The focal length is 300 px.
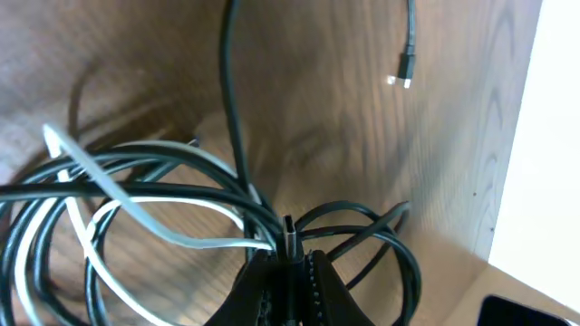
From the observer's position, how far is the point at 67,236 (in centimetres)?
12.9

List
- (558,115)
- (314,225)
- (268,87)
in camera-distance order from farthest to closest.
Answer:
(558,115) > (314,225) > (268,87)

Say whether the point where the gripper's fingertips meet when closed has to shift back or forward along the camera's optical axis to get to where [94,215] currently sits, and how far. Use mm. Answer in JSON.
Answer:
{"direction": "forward", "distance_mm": 33}

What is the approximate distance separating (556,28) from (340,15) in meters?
0.418

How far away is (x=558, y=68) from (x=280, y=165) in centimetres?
49.2

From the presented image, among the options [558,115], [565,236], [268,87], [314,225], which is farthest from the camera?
[565,236]

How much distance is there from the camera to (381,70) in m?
0.219

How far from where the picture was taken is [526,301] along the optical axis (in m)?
0.820

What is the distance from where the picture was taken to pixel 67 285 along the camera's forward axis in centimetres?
13.7

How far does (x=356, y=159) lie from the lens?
0.245 m

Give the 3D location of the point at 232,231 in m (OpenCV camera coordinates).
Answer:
(-0.038, 0.044, 0.190)

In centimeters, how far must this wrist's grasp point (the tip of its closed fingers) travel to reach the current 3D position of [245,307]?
3.7

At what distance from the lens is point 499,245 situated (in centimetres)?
80.1

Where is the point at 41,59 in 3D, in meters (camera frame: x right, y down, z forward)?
(-0.088, -0.036, 0.102)

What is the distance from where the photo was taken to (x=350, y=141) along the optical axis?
0.754 ft

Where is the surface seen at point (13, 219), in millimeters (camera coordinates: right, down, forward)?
(-109, 22, 114)

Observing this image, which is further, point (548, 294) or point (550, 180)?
point (548, 294)

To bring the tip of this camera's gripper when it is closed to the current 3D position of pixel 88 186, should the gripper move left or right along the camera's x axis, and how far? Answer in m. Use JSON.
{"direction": "left", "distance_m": 0.071}

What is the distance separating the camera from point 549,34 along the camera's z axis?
1.350ft

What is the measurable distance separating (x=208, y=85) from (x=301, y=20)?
0.063 meters

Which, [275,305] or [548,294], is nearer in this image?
[275,305]

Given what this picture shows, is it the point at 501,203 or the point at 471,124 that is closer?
the point at 471,124

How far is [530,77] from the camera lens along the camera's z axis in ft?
1.509

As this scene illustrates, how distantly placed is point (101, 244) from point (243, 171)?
0.077 meters

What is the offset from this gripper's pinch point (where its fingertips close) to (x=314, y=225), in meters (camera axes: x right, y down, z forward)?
(0.020, 0.018, 0.149)

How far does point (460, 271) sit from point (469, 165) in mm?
409

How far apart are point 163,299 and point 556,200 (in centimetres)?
73.6
